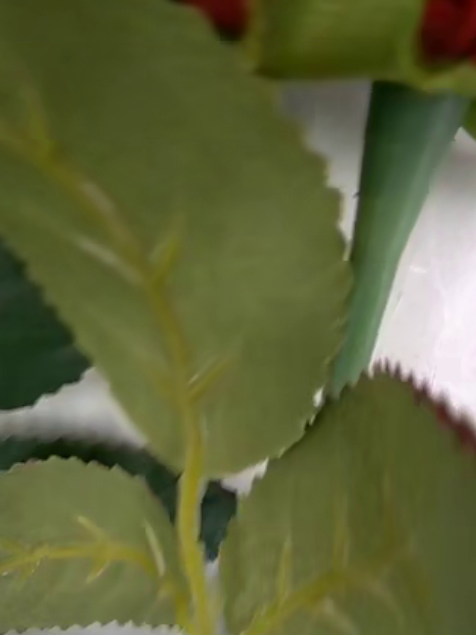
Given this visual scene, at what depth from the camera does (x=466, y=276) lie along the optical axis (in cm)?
8.7

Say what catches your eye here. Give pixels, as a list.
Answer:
- stem [402, 197]

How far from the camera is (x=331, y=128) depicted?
7.6 centimetres

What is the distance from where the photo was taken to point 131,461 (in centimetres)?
9.2

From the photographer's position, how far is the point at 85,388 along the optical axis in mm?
88

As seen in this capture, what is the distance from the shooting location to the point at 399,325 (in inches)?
3.50
